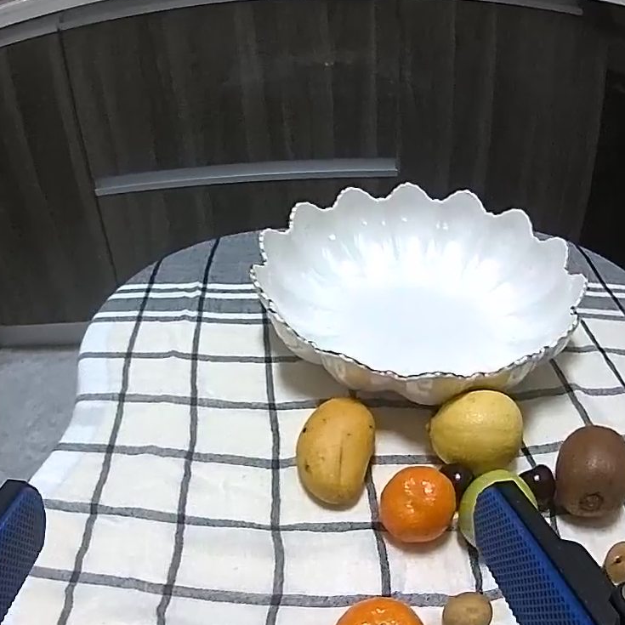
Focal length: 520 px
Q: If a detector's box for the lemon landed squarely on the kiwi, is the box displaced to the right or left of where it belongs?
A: Right.
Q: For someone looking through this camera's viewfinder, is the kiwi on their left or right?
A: Right.
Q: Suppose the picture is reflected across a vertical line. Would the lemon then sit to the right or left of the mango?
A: Left.
